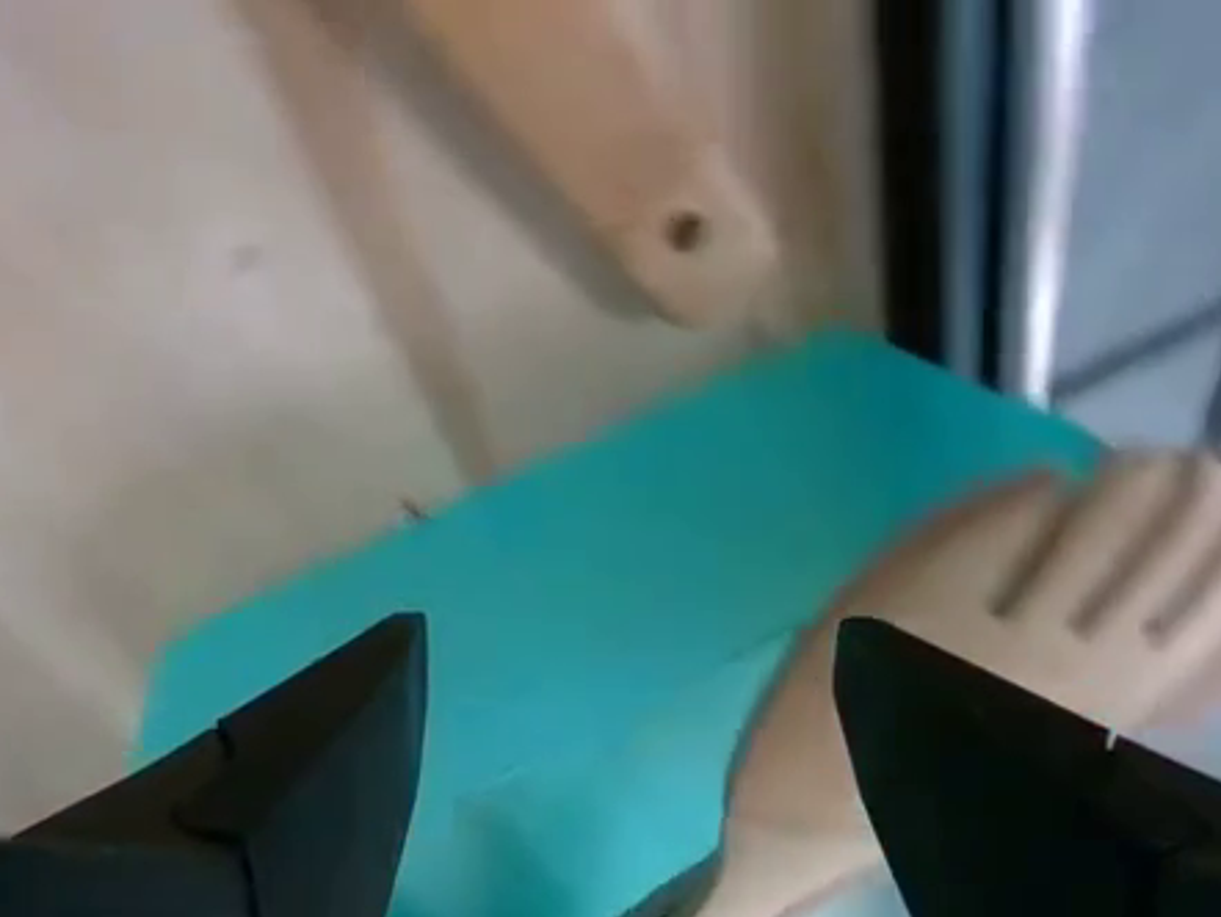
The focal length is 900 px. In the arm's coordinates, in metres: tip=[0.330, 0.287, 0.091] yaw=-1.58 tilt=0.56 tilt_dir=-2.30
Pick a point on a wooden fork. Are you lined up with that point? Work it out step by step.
Wooden fork: pixel (1040, 592)
Where the gripper would land: (423, 361)
Offset right in the picture ≈ 0.083 m
Offset up in the picture ≈ -0.026 m
Picture right, in the arm's axes = (cos(yaw), sin(yaw)) = (cos(-1.58), sin(-1.58)) = (-0.009, -1.000)
Picture up, in the arm's axes = (-sin(yaw), cos(yaw)) = (1.000, -0.009)
Move = offset right × picture right + offset up × picture up = 0.083 × (-0.009, -1.000) + (-0.026) × (1.000, -0.009) = (-0.027, -0.083) m
New position = tip + move = (0.330, 0.287) + (-0.027, -0.083) = (0.303, 0.204) m
Distance to move = √((-0.027)² + (-0.083)²) = 0.087 m
Lined up (within 0.02 m)? 0.087 ≥ 0.02, so no
